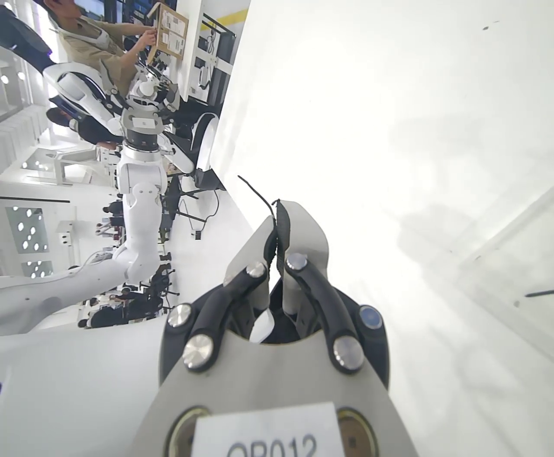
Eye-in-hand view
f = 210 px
Operator: Camera distance of the spot at (220, 355) (m)?
Robot: Close to 0.059 m.
Operator: I'd like the distance from the camera to the holder @ (505, 255). In m, please.
Robot: It's 0.152 m away.
Operator: How do the spot at (463, 249) and the spot at (301, 88) compare, which is closer to the camera?
Robot: The spot at (463, 249), it seems.
Operator: Camera-wise, the spot at (501, 270) or the spot at (68, 386), which is closer?
Robot: The spot at (501, 270) is closer to the camera.
Operator: Depth of the spot at (194, 251) from the viewer (m)?
Robot: Roughly 3.130 m from the viewpoint.
Operator: Give me the range from the camera to the spot at (389, 102). In m, please.
Robot: Depth: 0.222 m.
